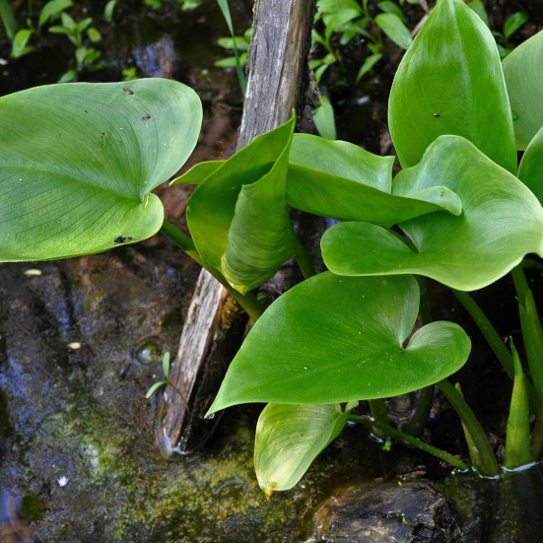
sensor-to-submerged rock at x=387, y=536 distance: 50cm
